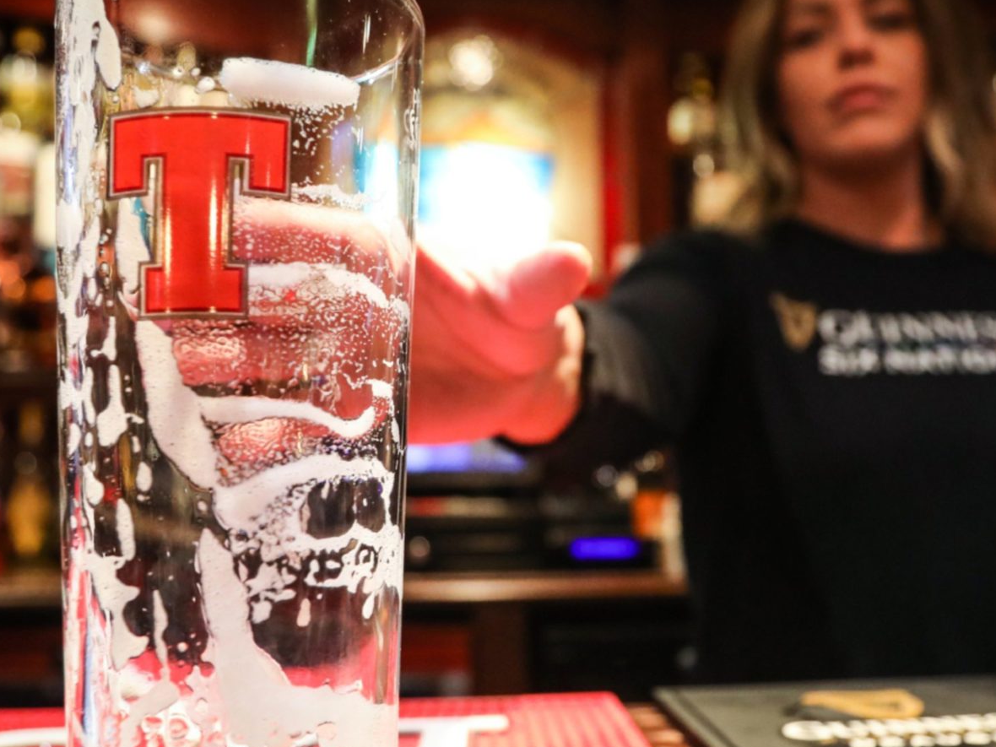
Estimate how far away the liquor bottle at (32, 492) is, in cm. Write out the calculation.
Endpoints: (29, 400), (29, 564)
Physical size ≈ 36.4 cm
Size in pixels = 564 - 400 = 164 px
Focal length ≈ 1100 px
Depth = focal length · physical size / size in pixels = 1100 · 36.4 / 164 = 244.1 cm
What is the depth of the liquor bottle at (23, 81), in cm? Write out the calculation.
Endpoints: (24, 26), (29, 132)
Physical size ≈ 24.2 cm
Size in pixels = √((29 - 24)² + (132 - 26)²) = 106 px
Depth = focal length · physical size / size in pixels = 1100 · 24.2 / 106 = 251.1 cm
